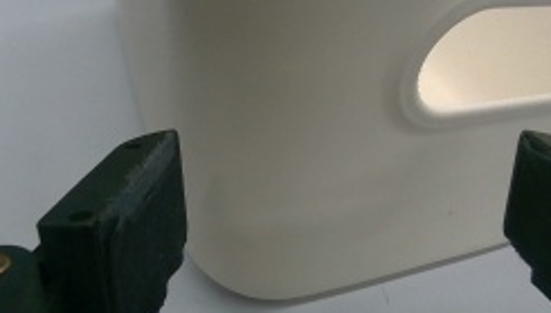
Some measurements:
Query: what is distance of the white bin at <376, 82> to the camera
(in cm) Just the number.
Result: 10.2
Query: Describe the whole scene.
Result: A smooth off-white object with a rounded corner and a rounded slot fills most of the view against a plain light surface. Two dark gripper fingers reach in from the left and right edges. Light shows a warm cream tone through the slot.
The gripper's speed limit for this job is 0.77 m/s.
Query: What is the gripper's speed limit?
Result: The gripper's speed limit is 0.77 m/s.
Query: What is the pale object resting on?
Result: It appears to be resting on a plain white or light grey surface.
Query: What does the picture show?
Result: A close-up of a pale plastic object with rounded corners and an oval opening, seen between two dark gripper fingers.
